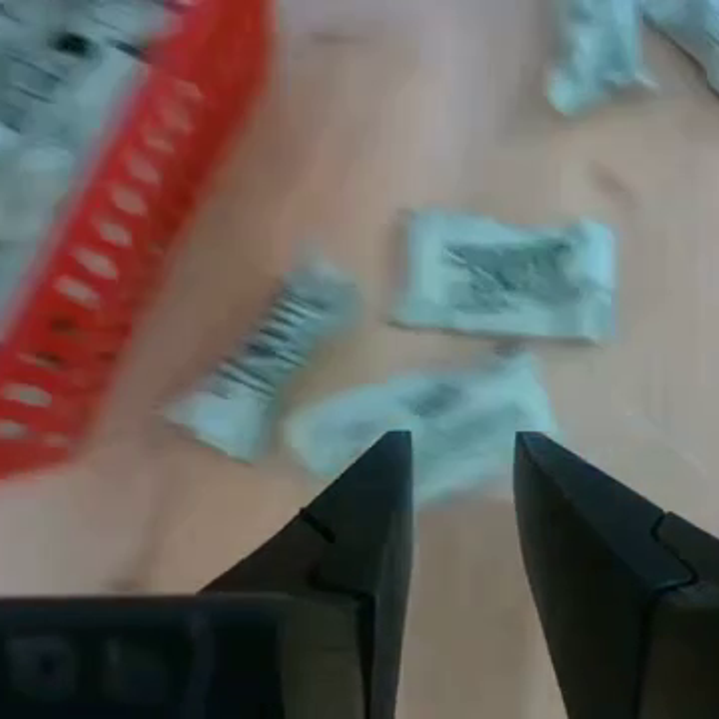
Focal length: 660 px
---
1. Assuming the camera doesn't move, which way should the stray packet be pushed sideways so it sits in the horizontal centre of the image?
left
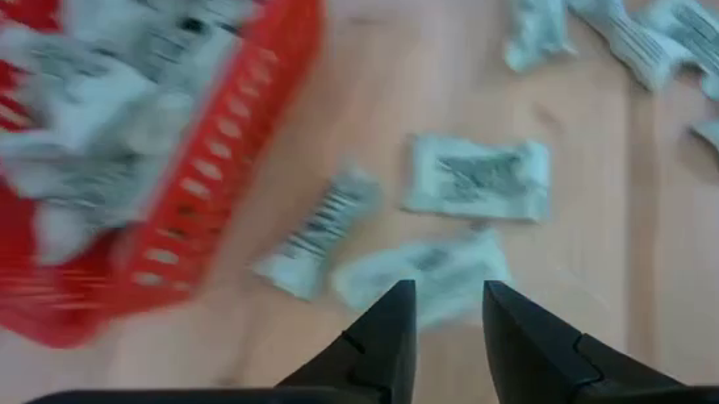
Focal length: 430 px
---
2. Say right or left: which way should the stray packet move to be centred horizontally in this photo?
left
